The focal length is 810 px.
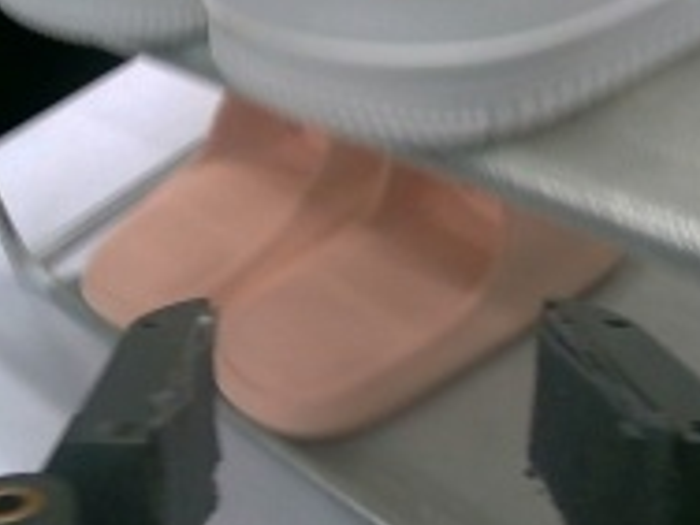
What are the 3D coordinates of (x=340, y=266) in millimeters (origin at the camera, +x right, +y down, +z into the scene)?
(-5, 2, 371)

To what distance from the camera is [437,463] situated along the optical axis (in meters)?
0.326

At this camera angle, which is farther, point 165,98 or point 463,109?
point 165,98

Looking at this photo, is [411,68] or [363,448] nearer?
[411,68]

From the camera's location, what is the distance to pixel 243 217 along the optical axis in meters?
0.408

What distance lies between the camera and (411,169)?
1.322 ft

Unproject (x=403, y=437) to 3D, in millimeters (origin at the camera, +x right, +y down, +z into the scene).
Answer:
(22, 73, 336)

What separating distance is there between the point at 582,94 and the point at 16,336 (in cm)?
32.8

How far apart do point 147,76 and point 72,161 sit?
0.102 m

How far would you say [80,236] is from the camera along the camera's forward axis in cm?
45.7

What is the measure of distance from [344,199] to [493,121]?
23.6cm

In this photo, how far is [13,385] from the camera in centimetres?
38.2

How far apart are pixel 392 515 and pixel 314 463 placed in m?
0.038

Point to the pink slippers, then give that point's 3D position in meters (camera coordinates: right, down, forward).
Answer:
(340,288), at (-0.005, 0.012, 0.360)

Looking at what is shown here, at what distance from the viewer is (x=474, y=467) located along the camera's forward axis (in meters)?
0.324

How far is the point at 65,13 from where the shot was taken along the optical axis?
20.0 cm

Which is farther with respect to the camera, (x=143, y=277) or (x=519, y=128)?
(x=143, y=277)

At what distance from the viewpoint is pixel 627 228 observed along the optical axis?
0.151 meters
